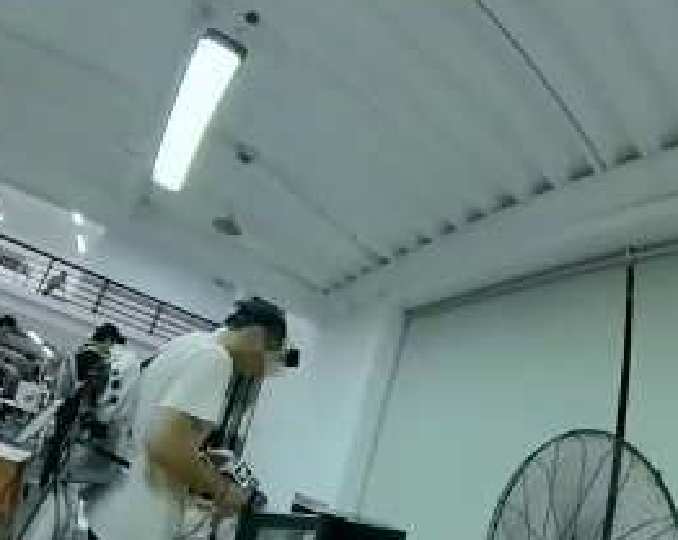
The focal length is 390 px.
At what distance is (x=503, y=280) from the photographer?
2.346 m

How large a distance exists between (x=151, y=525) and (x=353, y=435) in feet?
6.149

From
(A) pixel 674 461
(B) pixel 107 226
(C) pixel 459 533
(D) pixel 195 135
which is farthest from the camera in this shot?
(B) pixel 107 226

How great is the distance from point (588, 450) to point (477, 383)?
1.432 metres

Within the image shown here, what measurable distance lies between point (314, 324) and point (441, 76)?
277.2cm

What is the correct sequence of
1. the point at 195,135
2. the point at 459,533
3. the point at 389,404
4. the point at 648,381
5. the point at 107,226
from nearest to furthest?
1. the point at 648,381
2. the point at 459,533
3. the point at 195,135
4. the point at 389,404
5. the point at 107,226

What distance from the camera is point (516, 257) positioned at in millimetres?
2125

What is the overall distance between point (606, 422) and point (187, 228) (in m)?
3.453

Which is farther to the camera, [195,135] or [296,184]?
[296,184]

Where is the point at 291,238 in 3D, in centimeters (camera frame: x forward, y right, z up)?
(337.1, -38.5, 25.3)

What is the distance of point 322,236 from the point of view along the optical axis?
10.556ft

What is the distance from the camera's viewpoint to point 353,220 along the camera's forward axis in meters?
2.930

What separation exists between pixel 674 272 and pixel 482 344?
3.813ft

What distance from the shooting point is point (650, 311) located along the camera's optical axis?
1461 millimetres

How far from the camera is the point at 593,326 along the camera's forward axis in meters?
1.672

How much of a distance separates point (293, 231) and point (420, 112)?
61.08 inches

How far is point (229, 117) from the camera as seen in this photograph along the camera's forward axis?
2.418 metres

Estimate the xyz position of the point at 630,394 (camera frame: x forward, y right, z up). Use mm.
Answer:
(1336, 1254, -459)

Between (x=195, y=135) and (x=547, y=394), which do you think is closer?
(x=547, y=394)

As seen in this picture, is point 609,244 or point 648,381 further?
point 609,244

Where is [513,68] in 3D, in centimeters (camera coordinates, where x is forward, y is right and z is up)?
(161.2, 68.0, 90.8)

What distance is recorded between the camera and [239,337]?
4.465 ft

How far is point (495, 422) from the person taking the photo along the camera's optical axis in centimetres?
185.5
